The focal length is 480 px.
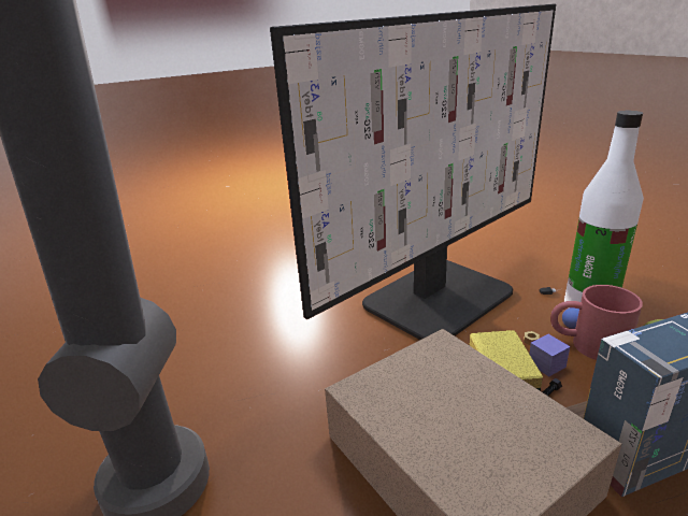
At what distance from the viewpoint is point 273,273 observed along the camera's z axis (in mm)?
927

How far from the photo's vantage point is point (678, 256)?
2.938 ft

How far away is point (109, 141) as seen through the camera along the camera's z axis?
6.810 feet

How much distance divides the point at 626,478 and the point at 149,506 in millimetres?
457

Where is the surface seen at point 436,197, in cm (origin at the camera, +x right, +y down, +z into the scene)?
(13.8, -9.0, 71.5)

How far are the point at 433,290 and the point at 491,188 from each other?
198 millimetres

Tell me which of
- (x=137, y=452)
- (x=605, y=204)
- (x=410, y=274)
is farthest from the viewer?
(x=410, y=274)

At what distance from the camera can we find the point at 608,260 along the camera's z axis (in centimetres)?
69.3

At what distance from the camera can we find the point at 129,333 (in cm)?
40.8

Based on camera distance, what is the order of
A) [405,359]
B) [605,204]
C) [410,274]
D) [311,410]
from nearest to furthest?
[405,359], [311,410], [605,204], [410,274]

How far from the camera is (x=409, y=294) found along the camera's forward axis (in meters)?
0.814

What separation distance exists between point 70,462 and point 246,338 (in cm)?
27.7

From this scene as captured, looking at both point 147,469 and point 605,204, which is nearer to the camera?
point 147,469

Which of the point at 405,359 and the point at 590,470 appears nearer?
the point at 590,470

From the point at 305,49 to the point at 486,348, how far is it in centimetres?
43.6

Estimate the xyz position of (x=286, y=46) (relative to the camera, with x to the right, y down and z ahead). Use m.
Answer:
(-0.056, -0.207, 0.472)

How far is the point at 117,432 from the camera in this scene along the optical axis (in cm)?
43.8

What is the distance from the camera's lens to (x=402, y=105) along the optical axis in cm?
60.6

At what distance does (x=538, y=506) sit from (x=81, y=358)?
386 mm

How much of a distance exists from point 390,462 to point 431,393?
0.307 ft

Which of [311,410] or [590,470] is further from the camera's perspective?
[311,410]

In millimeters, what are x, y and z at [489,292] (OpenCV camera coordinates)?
(243, 58, 802)

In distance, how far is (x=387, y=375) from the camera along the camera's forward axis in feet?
1.773
